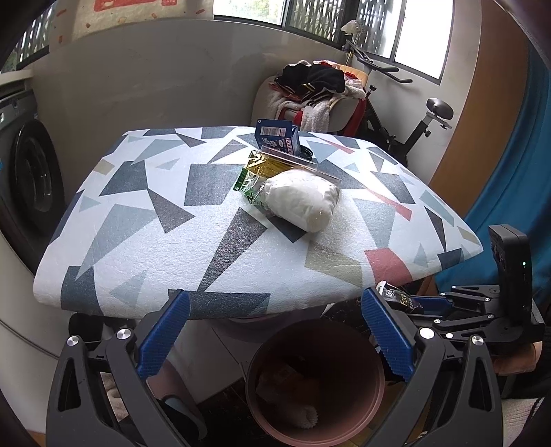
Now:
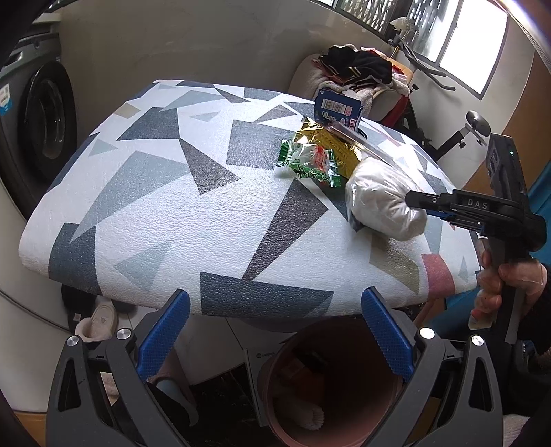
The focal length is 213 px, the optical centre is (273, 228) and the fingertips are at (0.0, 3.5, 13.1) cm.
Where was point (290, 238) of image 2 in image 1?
[234, 257]
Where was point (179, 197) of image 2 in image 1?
[150, 238]
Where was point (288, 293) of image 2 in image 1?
[232, 298]
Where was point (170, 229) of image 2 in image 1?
[145, 262]
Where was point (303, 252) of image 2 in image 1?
[244, 266]
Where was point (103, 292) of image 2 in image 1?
[104, 312]
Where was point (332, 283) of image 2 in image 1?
[269, 287]
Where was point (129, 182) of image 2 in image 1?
[113, 230]
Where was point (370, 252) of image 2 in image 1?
[306, 258]
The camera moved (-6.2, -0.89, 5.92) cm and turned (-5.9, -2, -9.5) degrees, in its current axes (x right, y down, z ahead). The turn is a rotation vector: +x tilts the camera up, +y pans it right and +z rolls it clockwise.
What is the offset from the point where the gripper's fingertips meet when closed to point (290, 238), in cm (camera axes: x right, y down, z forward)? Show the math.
Same point in image 1: (234, 257)
Lens distortion: small
Corrected for the turn = (234, 257) rotated by (5.9, 2, 9.5) degrees = (239, 229)
Disparity in x = 239 - 290 = -51 px
Pixels from centre = 239 - 273 = -34 px
Depth = (focal length · move right - pixels from centre · move ahead) / disparity = (213 · (-6.2) - (-34) · 5.92) / (-51) = (-1320.6 - (-201.28)) / (-51) = -1119.32 / (-51) = 21.9 cm
Right of the camera = (x - centre x) · depth / focal length = (290 - 273) · 21.9 / 213 = 1.7 cm
Down from the camera = (y - centre y) · depth / focal length = (238 - 228) · 21.9 / 213 = 1.0 cm
Offset = (right, down, depth) - fingertips = (1.7, 1.0, 21.9) - (0.0, 3.5, 13.1) = (1.7, -2.5, 8.8) cm
Between the fingers? no
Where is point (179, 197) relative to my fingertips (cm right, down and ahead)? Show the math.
Same point in image 1: (150, 238)
Lens distortion: too large to triangulate
Estimated depth ≈ 20.9 cm
Right of the camera ≈ -10.1 cm
Down from the camera ≈ -3.3 cm
Offset = (right, down, depth) - fingertips = (-10.1, -3.3, 20.9) - (0.0, 3.5, 13.1) = (-10.1, -6.8, 7.8) cm
Between the fingers? no
